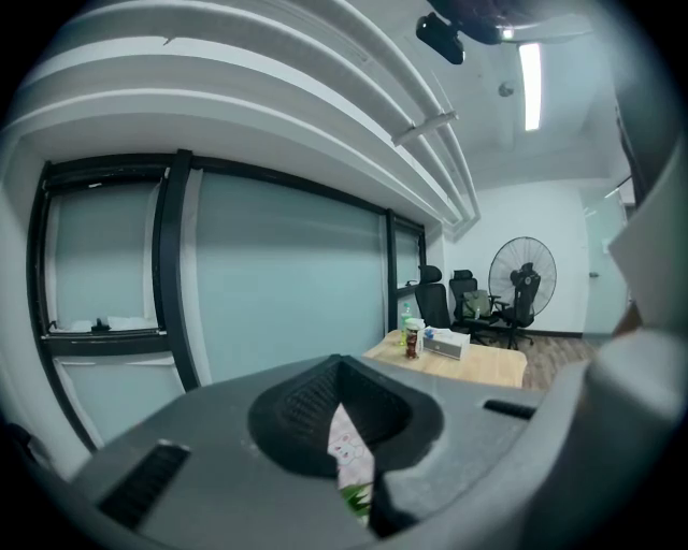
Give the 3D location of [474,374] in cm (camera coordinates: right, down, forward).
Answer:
(50.1, 38.5, 47.0)

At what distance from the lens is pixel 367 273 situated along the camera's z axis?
141.7cm

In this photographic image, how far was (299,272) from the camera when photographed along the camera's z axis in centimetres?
99.2

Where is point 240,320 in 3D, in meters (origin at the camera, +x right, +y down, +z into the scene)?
(-0.559, 0.243, 0.762)

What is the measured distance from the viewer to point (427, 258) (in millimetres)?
2062

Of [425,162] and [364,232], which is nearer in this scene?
[425,162]

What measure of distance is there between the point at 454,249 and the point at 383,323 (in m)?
1.927

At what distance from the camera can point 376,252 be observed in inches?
59.18

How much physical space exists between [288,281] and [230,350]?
51.1 centimetres

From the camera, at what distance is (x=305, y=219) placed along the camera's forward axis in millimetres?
1009

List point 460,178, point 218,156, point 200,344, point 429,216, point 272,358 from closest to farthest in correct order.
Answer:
point 218,156 < point 200,344 < point 272,358 < point 460,178 < point 429,216

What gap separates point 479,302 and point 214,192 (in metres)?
2.963

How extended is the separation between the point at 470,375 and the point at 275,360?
39.69 inches

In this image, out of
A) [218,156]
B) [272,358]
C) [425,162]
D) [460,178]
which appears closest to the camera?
[218,156]

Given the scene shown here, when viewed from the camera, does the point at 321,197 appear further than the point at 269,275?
Yes

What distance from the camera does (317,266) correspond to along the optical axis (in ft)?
3.537

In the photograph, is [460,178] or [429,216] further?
[429,216]

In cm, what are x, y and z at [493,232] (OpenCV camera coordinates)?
(237.5, -68.3, 200.9)

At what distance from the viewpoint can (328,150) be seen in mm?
712

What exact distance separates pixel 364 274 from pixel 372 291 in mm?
192

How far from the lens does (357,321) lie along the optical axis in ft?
4.423

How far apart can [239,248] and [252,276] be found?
16.3 centimetres

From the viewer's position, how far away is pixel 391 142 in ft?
2.657
